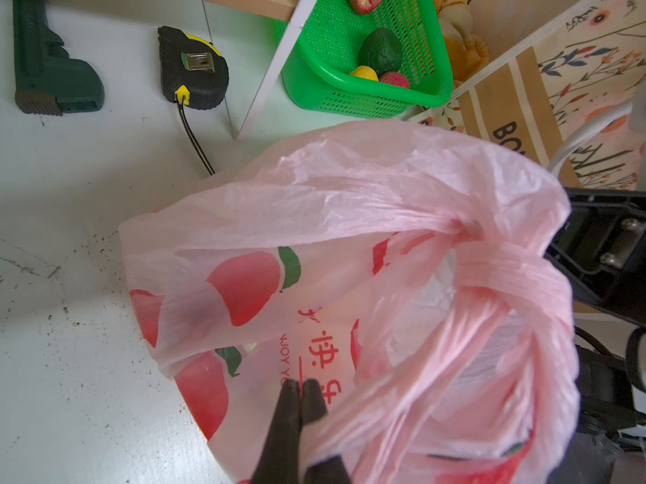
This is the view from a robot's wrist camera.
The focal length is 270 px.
Input: How far into the scene is point (x=572, y=101), counting from the camera, in cm? Digits only.
Output: 33.1
Input: Determine whether point (x=175, y=178) is positioned farther from the camera than point (x=368, y=28).
Output: no
Input: Which has the lower depth value, point (x=493, y=118) or point (x=52, y=316)?
Output: point (x=52, y=316)
Input: Camera-to-point (x=284, y=119) range, in cm? Digits only.
Output: 36.0
Input: Estimate the real-world distance between point (x=52, y=316) and point (x=493, y=118). (in cm) Digits only.
Output: 53.6
Input: Please report the distance between the lens and point (x=101, y=238). (in cm) Digits only.
Output: 22.7
